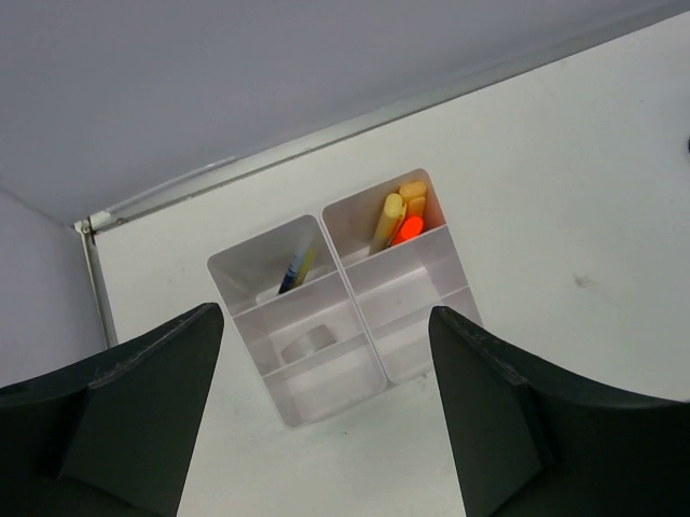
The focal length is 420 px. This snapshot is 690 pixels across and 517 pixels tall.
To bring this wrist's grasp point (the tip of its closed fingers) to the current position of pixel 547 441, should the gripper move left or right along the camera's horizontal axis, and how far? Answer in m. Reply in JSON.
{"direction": "right", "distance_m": 0.038}

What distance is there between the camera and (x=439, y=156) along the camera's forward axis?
1.603 ft

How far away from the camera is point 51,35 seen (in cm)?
29.6

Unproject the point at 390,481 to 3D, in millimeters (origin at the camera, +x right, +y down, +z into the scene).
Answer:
(47, 205, 395)

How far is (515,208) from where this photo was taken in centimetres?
46.5

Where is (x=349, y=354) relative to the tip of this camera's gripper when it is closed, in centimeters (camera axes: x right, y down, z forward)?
(1.5, 7.4, 27.9)

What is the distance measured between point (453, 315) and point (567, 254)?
0.379 metres

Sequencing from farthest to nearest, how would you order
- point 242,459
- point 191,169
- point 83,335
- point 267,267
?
point 191,169 → point 83,335 → point 242,459 → point 267,267

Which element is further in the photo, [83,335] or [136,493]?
[83,335]

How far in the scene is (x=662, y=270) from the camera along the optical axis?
43.5cm

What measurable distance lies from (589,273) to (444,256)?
17.5 centimetres

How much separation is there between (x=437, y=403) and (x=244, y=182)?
323mm

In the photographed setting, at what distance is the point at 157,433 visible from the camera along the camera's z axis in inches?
3.95

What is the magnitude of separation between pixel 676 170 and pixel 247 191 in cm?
48.5

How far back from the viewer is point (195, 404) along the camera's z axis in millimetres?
126

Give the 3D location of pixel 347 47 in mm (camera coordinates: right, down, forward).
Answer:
(7, -216, 417)

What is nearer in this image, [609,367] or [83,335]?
[609,367]

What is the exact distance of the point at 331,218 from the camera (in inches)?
13.75

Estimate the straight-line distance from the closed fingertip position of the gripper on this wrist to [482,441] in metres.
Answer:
0.070

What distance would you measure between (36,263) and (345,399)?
1.109 feet

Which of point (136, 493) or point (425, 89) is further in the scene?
point (425, 89)

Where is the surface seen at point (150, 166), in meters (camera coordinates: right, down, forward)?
(-0.213, -0.111, 0.471)

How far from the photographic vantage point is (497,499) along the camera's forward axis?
87 mm

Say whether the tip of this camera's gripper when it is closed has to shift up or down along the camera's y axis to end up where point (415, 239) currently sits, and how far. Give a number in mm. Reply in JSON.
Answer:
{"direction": "up", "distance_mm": 38}

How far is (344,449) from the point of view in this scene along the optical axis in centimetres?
40.6

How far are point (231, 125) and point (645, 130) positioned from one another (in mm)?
472

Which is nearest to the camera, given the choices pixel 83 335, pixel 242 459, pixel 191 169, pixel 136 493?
pixel 136 493
